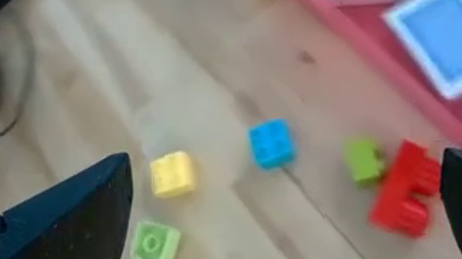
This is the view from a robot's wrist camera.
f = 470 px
**From the viewpoint of someone facing the lens, which side is the red block at (x=406, y=192) on when compared to the green block at (x=153, y=245), right or left?**
left

**If the red block at (x=406, y=192) started tipping sideways toward the blue block at (x=271, y=143), which side of the red block at (x=406, y=192), right or left as the camera sees it, would need a brace?**
left

**If the aim is to nudge the blue block at (x=271, y=143) so it ends up further from the yellow block at (x=172, y=173), should the gripper contact the blue block at (x=271, y=143) on its left or right side from the camera's perspective?**
left

